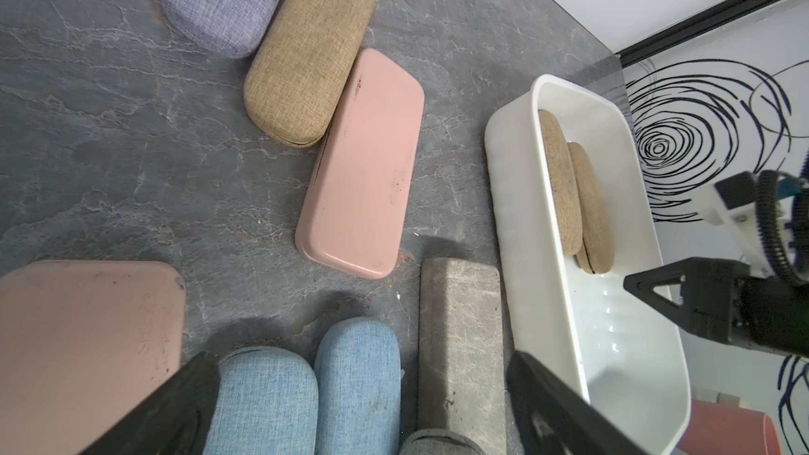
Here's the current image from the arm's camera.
How far should you strafe to line up with the pink case at (350, 223)? Give it in mm. No need to be exact.
=> left: 9 mm
Would the gripper still be short of the pink case at (350, 223) after advancing 150 mm in the direction it points? (yes/no)
=> no
